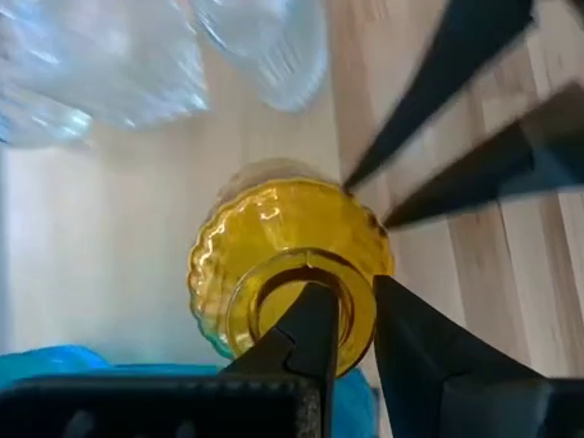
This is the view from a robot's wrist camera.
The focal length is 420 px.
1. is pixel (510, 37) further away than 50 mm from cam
yes
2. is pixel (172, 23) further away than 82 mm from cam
yes
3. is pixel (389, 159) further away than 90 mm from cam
yes
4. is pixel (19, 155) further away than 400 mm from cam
no
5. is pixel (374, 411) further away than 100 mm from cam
yes
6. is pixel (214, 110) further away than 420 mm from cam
no
